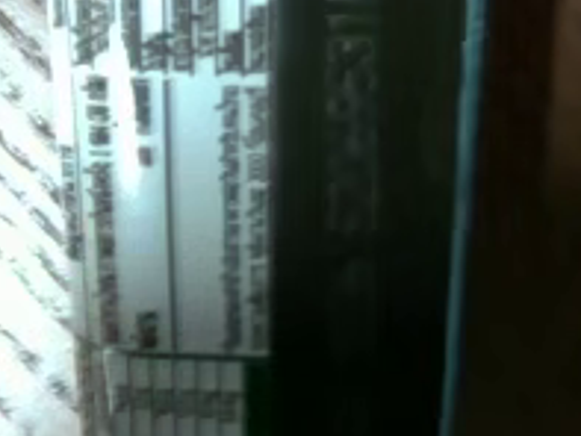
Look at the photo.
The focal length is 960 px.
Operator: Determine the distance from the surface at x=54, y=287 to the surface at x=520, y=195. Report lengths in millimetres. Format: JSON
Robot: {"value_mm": 44}
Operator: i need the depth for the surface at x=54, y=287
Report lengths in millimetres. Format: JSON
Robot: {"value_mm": 92}
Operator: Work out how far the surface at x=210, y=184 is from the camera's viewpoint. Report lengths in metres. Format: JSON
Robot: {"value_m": 0.066}
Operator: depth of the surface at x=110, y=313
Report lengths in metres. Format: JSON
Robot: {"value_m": 0.070}
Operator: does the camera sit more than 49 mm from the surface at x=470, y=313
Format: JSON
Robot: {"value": true}
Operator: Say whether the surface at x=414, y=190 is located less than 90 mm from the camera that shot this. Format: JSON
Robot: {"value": true}
